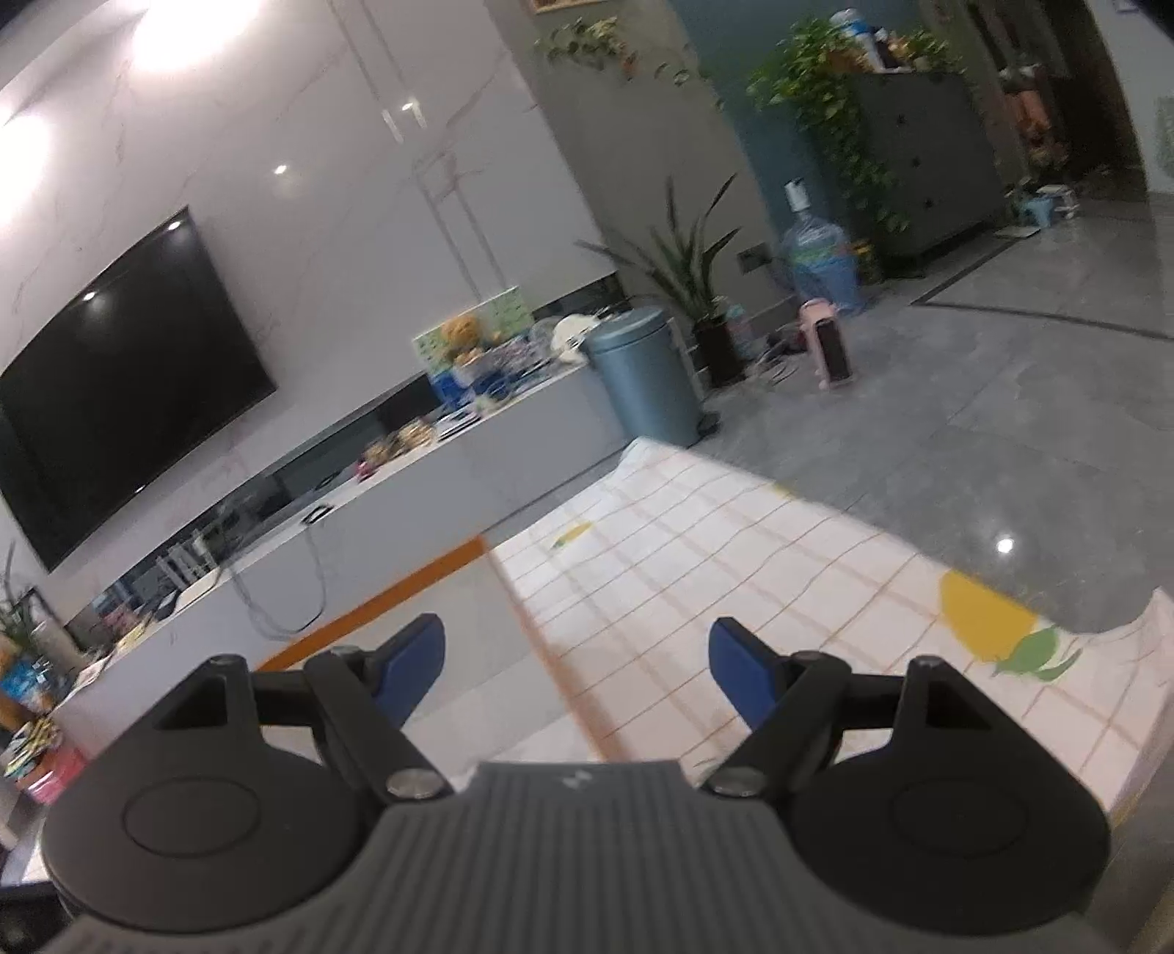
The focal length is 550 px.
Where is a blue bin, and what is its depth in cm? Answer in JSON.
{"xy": [646, 375], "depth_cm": 144.3}
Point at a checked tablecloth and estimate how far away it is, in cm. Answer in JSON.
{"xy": [734, 558], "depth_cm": 41.4}
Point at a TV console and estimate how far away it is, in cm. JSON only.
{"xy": [441, 470], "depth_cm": 153.8}
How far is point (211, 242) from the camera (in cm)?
130.8
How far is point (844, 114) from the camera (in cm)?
165.4
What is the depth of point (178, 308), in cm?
125.6
